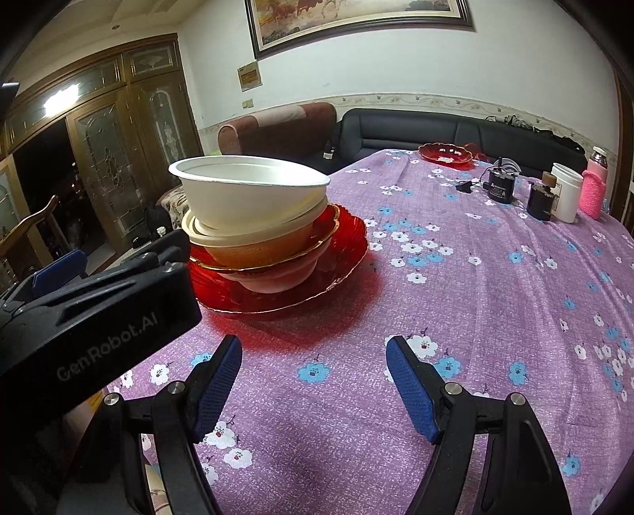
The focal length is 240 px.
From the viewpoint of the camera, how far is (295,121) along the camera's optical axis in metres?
1.364

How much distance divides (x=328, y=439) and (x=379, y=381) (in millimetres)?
60

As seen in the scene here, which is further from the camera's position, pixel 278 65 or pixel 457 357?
pixel 278 65

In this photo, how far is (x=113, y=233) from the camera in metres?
2.166

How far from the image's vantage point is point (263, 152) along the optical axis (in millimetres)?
1287

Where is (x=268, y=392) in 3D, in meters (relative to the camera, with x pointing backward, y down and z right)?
(-0.170, 0.092, -0.034)

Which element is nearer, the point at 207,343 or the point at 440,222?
the point at 207,343

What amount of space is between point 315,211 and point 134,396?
243 millimetres

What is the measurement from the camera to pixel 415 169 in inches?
20.75

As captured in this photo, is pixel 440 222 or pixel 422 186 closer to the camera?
pixel 440 222

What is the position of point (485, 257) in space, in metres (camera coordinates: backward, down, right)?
(-0.257, -0.021, 0.223)

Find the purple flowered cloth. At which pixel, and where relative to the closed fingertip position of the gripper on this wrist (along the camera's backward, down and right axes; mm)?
(495, 297), offset (-76, -10, 194)

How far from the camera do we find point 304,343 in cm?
20.6

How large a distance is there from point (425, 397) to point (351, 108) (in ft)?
6.776

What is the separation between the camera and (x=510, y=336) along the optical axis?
169 mm

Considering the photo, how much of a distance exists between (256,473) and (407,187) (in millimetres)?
501

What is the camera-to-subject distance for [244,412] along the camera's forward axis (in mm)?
155

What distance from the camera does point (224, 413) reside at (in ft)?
0.503
